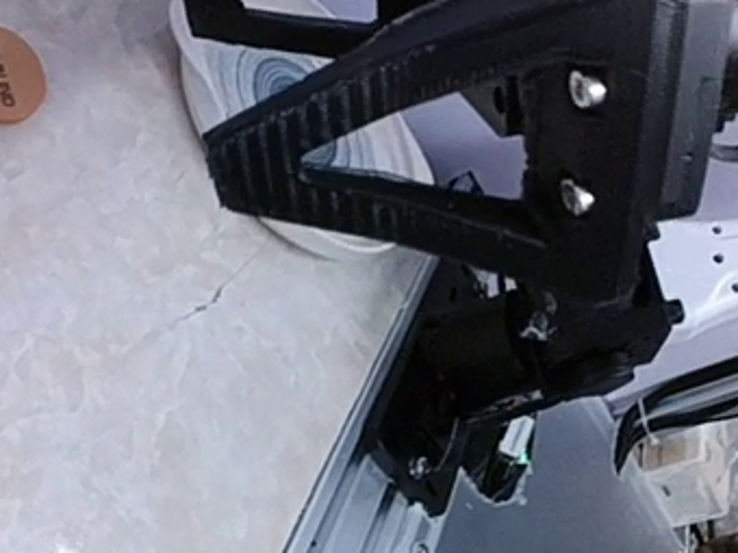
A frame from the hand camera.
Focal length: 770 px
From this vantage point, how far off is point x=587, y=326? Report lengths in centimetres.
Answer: Roughly 40.0 centimetres
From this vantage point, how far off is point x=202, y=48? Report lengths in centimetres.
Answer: Roughly 36.9 centimetres
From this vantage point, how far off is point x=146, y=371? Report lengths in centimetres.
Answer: Roughly 30.2 centimetres
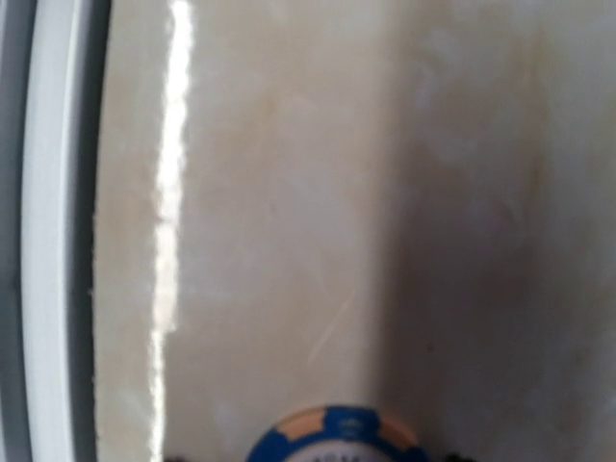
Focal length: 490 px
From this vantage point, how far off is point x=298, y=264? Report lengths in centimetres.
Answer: Roughly 8.8 centimetres
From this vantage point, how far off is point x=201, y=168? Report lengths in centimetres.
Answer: Roughly 8.7 centimetres
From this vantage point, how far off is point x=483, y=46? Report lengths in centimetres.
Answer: Roughly 8.4 centimetres
